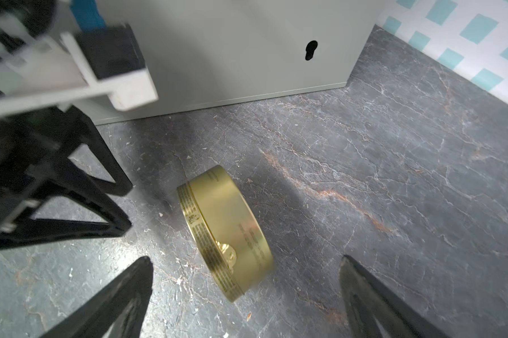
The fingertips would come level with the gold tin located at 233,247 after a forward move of 2.5 centimetres.
